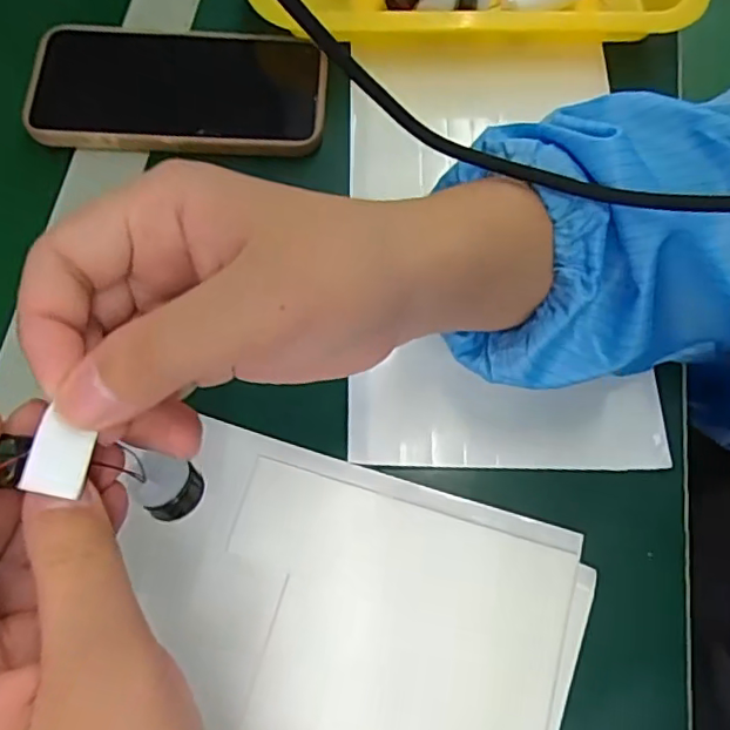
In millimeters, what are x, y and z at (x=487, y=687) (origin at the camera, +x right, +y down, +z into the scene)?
(51, 133, 276)

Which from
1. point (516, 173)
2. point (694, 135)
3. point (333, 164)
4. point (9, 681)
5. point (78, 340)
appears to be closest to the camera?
point (9, 681)

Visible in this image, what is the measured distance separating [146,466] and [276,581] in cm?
9.7

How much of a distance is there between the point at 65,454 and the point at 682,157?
0.839 feet

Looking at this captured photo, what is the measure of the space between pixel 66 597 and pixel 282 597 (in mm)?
130

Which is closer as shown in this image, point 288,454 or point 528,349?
point 528,349

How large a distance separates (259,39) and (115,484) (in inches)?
11.38

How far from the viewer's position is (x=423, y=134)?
24.6 centimetres

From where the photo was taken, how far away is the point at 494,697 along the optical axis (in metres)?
0.275

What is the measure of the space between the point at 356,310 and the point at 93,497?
0.093 metres

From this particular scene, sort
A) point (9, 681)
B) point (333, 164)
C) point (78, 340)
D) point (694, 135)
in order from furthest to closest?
point (333, 164) → point (694, 135) → point (78, 340) → point (9, 681)

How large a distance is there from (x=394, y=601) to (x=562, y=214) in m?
0.173

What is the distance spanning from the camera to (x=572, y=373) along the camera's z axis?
0.881 ft

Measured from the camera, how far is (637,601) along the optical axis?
0.286m

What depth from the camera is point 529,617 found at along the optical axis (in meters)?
0.286

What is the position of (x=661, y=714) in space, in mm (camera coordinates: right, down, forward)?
(120, 141, 271)

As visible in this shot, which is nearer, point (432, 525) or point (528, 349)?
point (528, 349)

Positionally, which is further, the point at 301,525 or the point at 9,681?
the point at 301,525

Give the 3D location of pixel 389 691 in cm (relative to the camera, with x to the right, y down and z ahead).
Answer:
(1.0, 13.4, 27.5)

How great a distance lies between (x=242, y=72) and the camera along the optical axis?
387mm

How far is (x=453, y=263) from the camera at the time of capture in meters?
0.228

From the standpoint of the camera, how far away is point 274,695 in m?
0.271

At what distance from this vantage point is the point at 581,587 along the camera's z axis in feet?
0.949
